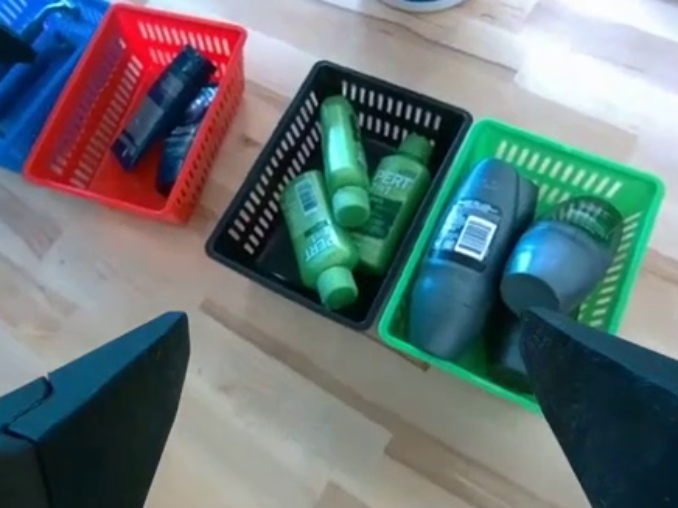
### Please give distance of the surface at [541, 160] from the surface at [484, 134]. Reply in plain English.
The 3D distance between the surface at [541, 160] and the surface at [484, 134] comes to 3.9 centimeters.

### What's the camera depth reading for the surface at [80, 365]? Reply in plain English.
From the look of it, the surface at [80, 365] is 7.6 centimeters from the camera.

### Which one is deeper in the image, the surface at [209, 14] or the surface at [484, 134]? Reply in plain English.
Of the two, the surface at [484, 134] and the surface at [209, 14], the farther is the surface at [209, 14].

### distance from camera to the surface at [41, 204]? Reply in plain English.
The z-distance from the camera to the surface at [41, 204] is 39.2 centimeters.

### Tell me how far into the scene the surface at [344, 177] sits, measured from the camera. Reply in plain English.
From the look of it, the surface at [344, 177] is 31.2 centimeters from the camera.

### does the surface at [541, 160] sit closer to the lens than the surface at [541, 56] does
yes

